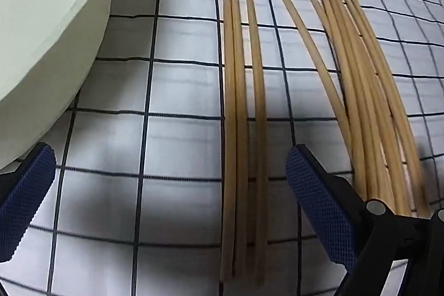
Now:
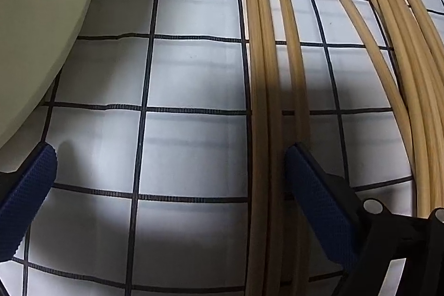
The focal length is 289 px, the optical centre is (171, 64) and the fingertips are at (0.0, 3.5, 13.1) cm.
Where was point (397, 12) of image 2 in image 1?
[347, 41]
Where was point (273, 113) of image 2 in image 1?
[240, 119]
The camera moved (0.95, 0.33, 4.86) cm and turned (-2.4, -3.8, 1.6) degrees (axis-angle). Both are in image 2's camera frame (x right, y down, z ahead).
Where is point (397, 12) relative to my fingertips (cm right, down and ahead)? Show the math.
In image 1: (347, 41)
Lens distortion: too large to triangulate
Depth ≈ 14.4 cm
Right of the camera ≈ 14.9 cm
Down from the camera ≈ -3.4 cm
Offset = (right, down, depth) - fingertips = (14.9, -3.4, 14.4) - (0.0, 3.5, 13.1) = (14.9, -6.9, 1.3) cm
Between the fingers? no
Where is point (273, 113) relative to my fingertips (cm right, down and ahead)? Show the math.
In image 1: (240, 119)
Lens distortion: too large to triangulate
Depth ≈ 12.4 cm
Right of the camera ≈ 4.6 cm
Down from the camera ≈ 2.2 cm
Offset = (right, down, depth) - fingertips = (4.6, 2.2, 12.4) - (0.0, 3.5, 13.1) = (4.6, -1.3, -0.7) cm
Between the fingers? maybe
